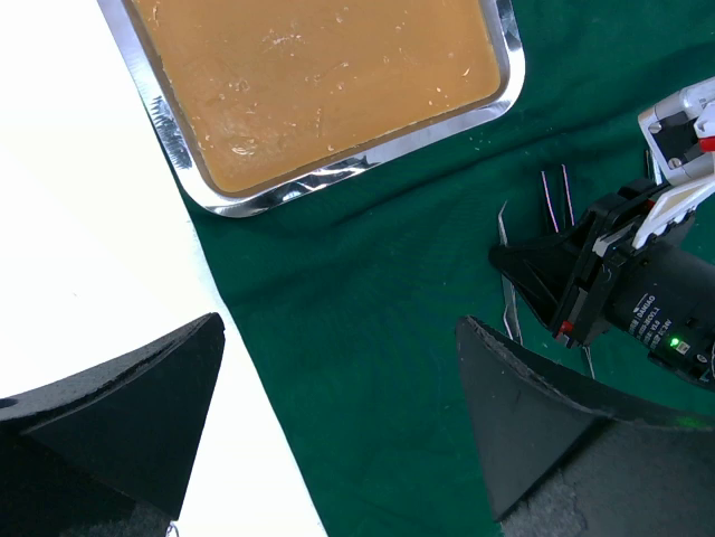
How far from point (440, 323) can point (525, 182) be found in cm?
13.0

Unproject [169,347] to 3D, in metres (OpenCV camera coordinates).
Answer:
(-0.046, 0.018, 0.109)

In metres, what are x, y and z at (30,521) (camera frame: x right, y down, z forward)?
(-0.049, 0.037, 0.066)

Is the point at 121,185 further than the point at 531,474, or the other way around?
the point at 121,185

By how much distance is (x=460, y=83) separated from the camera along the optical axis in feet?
1.050

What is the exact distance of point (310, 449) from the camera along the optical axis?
344mm

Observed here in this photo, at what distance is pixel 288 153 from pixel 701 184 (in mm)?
231

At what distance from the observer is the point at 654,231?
0.227 meters

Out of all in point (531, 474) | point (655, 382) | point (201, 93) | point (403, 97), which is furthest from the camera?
point (655, 382)

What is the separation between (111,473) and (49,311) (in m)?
0.253

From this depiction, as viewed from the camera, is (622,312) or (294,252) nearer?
(622,312)

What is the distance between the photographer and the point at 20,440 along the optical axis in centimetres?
6.0

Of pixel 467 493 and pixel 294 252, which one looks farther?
pixel 467 493

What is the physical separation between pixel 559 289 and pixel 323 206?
170 millimetres

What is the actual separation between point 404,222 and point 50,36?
248mm

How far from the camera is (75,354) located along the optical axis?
0.954 feet

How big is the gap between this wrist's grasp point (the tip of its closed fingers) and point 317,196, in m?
0.173

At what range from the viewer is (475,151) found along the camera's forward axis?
336mm

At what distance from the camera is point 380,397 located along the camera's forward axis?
35.1 centimetres

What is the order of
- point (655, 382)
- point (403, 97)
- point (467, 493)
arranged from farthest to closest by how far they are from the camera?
point (655, 382)
point (467, 493)
point (403, 97)

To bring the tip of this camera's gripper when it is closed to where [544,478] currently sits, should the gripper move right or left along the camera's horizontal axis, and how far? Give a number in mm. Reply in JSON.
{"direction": "right", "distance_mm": 40}

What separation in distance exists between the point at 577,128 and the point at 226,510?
0.409m

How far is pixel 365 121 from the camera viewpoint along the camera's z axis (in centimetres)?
30.8

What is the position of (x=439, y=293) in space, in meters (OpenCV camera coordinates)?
(0.067, 0.016, 0.348)

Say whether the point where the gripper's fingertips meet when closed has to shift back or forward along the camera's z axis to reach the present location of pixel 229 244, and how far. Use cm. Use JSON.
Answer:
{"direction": "forward", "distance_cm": 14.3}

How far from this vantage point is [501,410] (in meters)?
0.104

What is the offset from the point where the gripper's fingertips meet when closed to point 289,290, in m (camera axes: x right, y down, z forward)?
(-0.041, -0.005, 0.162)
